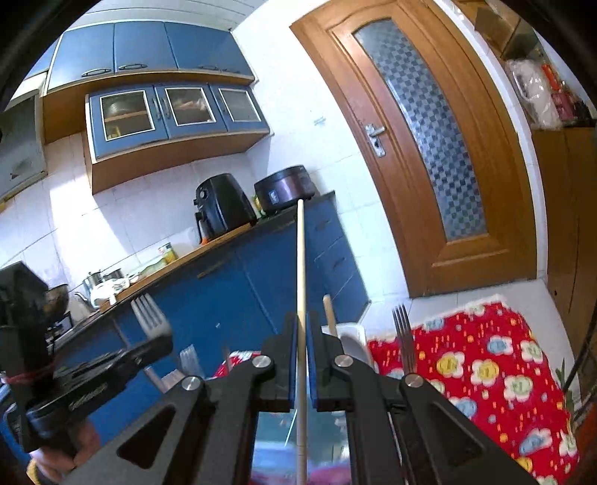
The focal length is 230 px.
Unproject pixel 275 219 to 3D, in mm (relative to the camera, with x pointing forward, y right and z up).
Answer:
(936, -99, 165)

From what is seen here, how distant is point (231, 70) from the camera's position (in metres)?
1.03

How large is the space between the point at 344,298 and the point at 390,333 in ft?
3.17

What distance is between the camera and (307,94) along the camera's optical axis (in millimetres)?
1104

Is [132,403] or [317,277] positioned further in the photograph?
[317,277]

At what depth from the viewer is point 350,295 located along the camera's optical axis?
1.34 metres

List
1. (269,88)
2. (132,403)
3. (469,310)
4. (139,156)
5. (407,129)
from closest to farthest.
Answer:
(469,310)
(132,403)
(139,156)
(407,129)
(269,88)

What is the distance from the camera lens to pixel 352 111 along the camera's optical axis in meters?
1.01

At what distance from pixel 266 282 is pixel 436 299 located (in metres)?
1.01

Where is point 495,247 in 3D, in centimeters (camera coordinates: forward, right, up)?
(88.2, 104.1, 6.5)

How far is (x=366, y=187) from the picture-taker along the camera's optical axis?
3.954ft

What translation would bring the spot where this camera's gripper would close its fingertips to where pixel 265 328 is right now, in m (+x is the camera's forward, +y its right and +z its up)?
(0.700, -0.127, -0.225)

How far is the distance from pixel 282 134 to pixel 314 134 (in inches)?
9.34

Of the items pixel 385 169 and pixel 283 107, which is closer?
pixel 385 169

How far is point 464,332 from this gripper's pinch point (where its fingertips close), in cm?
27.0

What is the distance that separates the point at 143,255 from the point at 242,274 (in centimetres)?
59.2

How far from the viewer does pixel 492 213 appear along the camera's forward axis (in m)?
0.84

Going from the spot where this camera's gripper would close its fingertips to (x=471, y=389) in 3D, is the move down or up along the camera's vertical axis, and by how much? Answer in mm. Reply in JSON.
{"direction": "down", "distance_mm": 113}

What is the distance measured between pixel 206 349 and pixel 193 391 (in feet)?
2.21

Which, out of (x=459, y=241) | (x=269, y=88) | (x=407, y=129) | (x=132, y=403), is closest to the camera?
(x=132, y=403)

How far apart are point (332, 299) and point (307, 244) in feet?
1.06

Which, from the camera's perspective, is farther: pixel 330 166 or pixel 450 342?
pixel 330 166

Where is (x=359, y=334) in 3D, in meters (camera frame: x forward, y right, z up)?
(0.135, 0.037, -0.047)

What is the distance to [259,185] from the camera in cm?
119.5

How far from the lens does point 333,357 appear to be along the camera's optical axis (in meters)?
0.08

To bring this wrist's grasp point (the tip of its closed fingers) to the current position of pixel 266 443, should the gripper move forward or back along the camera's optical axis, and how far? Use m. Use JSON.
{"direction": "back", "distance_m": 0.024}

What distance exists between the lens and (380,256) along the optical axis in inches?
52.79
